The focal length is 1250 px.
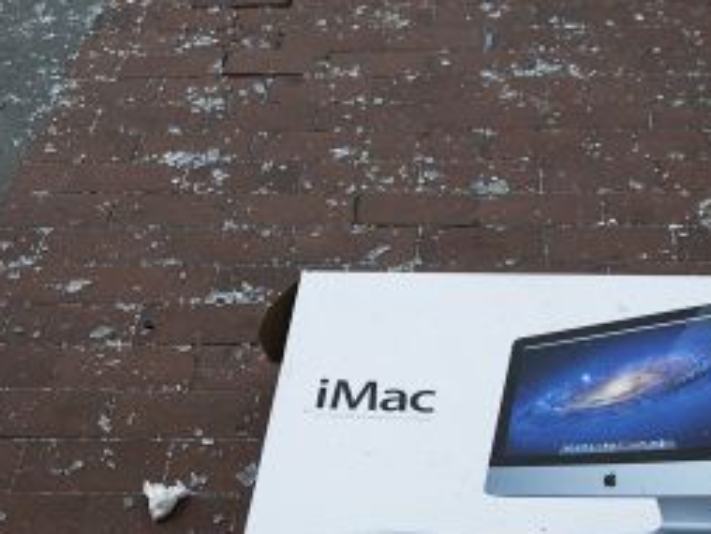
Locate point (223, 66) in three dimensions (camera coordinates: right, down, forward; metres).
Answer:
(-0.42, -0.66, 4.14)

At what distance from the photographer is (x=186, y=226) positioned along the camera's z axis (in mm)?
3511

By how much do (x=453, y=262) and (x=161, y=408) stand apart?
844 millimetres

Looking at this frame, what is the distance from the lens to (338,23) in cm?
430

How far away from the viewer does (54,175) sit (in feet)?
12.3

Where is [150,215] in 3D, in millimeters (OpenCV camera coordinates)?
(-564, -148, 3566)

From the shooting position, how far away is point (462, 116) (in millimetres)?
3816

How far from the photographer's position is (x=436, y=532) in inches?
86.8

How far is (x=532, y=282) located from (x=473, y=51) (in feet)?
5.19

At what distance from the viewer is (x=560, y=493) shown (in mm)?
2234

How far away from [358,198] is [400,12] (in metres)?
1.05

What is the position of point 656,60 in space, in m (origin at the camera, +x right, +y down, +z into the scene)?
(0.98, -0.67, 3.97)

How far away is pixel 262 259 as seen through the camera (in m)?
3.38

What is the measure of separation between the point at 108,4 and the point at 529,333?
2.53m

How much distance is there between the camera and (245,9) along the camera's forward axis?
4.43 meters

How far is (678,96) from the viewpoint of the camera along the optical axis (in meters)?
3.80

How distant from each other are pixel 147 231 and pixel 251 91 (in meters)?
0.73
